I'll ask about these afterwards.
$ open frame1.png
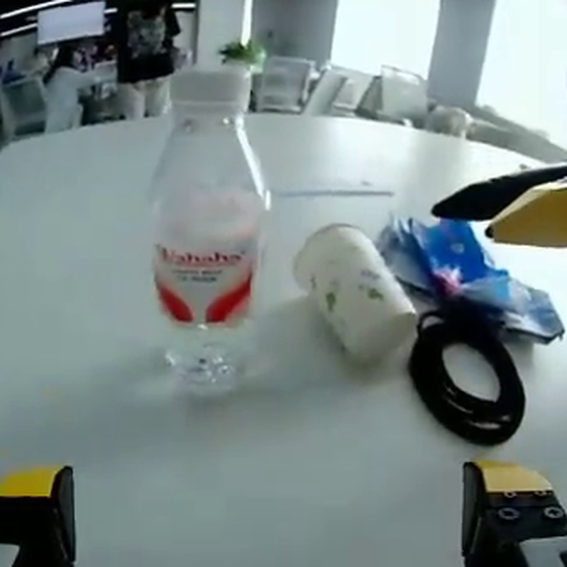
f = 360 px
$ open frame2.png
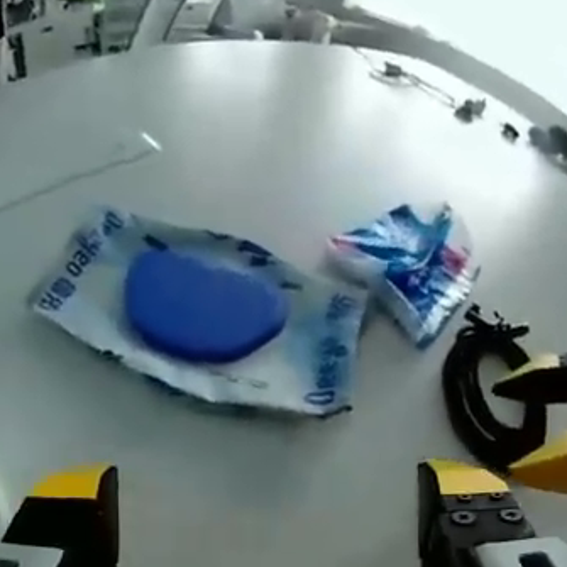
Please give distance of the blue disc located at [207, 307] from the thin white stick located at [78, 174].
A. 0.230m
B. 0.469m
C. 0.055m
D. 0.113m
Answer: A. 0.230m
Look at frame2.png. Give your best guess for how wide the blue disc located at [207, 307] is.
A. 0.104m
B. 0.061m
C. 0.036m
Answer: A. 0.104m
